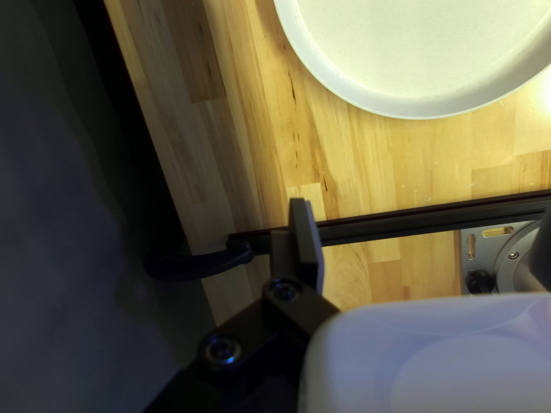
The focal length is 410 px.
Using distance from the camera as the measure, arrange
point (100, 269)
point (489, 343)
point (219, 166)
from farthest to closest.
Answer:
point (100, 269) → point (219, 166) → point (489, 343)

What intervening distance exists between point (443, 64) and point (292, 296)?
315mm

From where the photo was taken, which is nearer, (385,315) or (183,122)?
(385,315)

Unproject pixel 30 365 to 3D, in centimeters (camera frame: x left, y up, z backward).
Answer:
(20.7, -13.5, -33.3)

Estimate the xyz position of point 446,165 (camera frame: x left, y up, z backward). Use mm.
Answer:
(-160, 38, -392)

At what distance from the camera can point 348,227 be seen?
0.419 m

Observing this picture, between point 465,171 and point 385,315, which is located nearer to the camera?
point 385,315

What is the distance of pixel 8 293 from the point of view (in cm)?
32.5

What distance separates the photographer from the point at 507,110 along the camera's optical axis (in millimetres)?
366

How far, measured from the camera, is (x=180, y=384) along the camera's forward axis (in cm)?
8.7

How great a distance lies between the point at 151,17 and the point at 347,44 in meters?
0.169

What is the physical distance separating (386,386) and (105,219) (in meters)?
0.449

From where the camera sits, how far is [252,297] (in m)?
0.484

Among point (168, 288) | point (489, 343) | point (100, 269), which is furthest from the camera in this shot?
point (168, 288)

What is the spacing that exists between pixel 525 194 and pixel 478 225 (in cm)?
5.0

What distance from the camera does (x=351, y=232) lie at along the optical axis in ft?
1.371

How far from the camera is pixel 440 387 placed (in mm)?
64

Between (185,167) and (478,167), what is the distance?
0.924 feet

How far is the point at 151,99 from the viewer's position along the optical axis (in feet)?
1.257

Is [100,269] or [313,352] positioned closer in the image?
[313,352]

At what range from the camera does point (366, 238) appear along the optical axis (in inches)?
16.45

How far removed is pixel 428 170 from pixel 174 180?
251mm

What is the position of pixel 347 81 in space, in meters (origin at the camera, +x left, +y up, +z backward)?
(-0.062, 0.108, -0.359)
